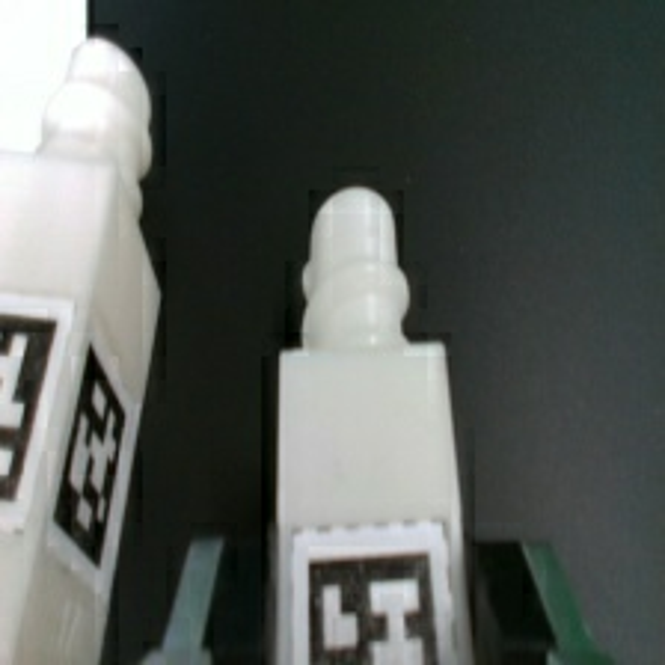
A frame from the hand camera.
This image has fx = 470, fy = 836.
Prompt: What's the range from the camera to the spot at (556, 280)?
Response: The spot at (556, 280) sits about 4.9 inches away.

Prompt: distance camera the spot at (574, 479)
Response: About 4.3 inches.

Prompt: The spot at (75, 405) vs the spot at (562, 81), which is nearer the lens?
Response: The spot at (75, 405) is in front.

Prompt: In terms of distance from the camera, does the spot at (96, 476) exceed the spot at (494, 378)? Return a boolean.
Response: False

